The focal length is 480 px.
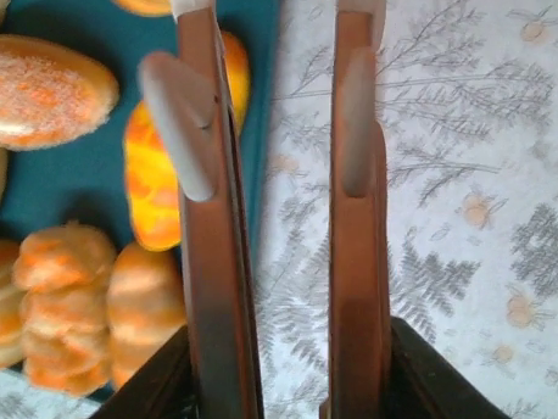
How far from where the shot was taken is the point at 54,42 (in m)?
0.299

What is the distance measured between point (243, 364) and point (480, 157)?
203 millimetres

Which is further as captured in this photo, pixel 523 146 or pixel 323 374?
pixel 323 374

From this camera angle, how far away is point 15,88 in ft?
0.837

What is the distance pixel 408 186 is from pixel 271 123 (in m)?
0.085

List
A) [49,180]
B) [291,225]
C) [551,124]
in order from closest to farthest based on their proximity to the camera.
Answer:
[551,124] < [291,225] < [49,180]

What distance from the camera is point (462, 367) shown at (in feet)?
0.882

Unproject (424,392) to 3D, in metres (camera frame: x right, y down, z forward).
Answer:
(0.020, 0.024, 0.064)

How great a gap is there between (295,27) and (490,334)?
7.79 inches

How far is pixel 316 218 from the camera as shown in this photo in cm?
27.6

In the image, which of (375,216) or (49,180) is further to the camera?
(49,180)

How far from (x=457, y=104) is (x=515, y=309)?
113 mm

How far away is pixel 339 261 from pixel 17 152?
1.048ft

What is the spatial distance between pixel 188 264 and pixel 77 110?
0.735 ft

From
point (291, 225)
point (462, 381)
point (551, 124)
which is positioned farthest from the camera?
point (291, 225)

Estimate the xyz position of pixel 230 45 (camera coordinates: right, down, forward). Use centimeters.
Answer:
(-2.5, -8.6, 24.4)

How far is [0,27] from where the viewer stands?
309 millimetres

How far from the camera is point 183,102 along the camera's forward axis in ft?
0.244

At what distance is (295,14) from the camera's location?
252mm

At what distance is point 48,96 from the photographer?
259 mm

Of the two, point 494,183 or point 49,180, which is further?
point 49,180

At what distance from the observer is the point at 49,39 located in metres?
0.300

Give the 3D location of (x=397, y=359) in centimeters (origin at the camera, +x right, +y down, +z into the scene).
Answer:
(1.9, 2.4, 7.6)
